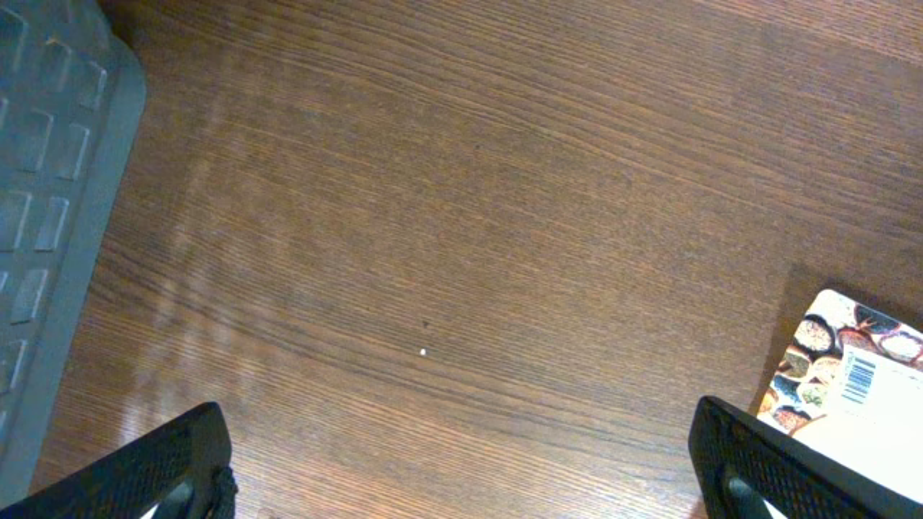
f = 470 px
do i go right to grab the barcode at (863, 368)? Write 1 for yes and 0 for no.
1
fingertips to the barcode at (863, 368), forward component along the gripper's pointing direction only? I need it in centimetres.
Approximately 13.9 cm
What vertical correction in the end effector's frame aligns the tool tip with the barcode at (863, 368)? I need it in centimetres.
9.8 cm down
